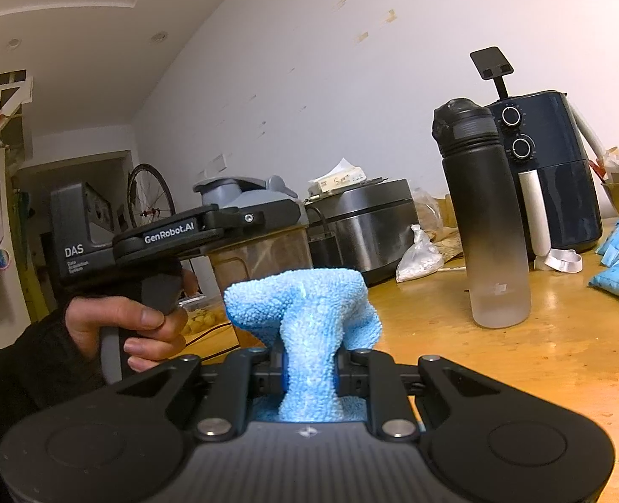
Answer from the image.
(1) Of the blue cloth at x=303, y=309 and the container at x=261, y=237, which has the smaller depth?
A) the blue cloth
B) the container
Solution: A
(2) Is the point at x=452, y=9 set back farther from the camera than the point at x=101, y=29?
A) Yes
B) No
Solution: B
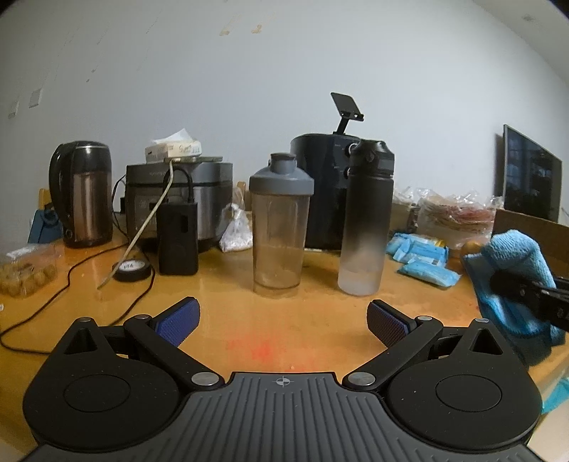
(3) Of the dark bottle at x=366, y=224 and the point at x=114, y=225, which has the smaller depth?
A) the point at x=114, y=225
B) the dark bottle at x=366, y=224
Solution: B
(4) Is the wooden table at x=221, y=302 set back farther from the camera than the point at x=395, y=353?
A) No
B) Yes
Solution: B
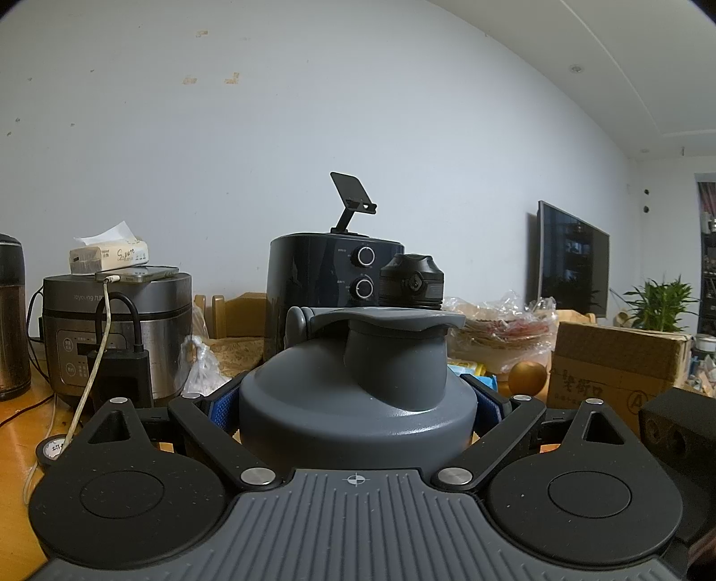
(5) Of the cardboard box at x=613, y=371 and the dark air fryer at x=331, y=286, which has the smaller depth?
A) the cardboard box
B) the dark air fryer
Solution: A
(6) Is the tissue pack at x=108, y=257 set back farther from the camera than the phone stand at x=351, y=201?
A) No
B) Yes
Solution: A
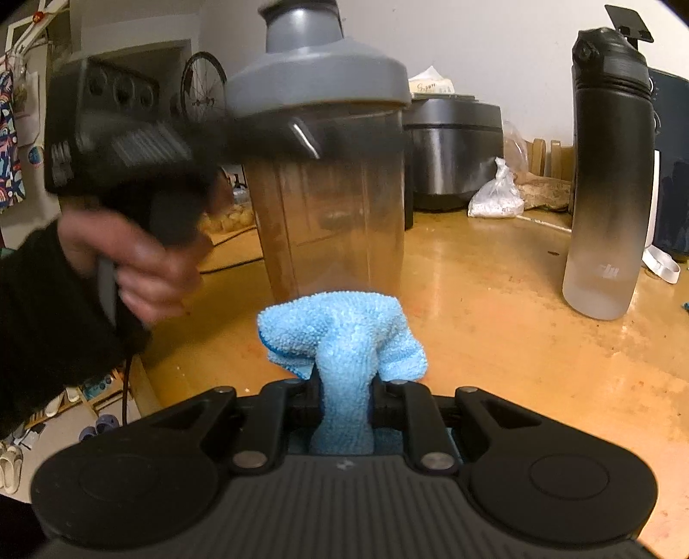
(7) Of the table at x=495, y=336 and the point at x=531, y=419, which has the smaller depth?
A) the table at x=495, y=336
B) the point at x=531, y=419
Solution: B
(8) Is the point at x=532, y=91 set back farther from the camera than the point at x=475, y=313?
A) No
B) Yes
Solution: B
